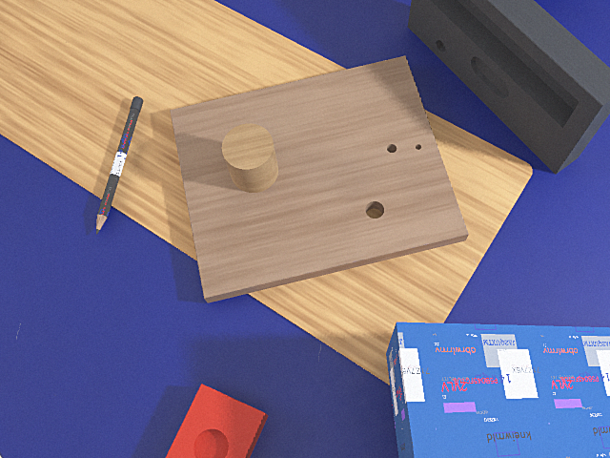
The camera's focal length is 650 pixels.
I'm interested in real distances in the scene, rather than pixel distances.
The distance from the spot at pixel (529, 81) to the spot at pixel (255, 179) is 21.0 cm.
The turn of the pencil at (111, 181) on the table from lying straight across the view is 80°.
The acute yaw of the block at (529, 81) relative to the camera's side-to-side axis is 54°.
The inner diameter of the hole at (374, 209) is 1.4 cm.
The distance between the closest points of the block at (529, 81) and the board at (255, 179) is 2.8 cm.
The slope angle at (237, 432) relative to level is 0°.
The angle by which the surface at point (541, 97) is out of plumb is 90°.
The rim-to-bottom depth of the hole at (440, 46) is 0.5 cm.
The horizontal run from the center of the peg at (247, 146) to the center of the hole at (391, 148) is 10.6 cm.
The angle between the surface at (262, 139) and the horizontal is 0°.
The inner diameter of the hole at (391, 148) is 0.8 cm.
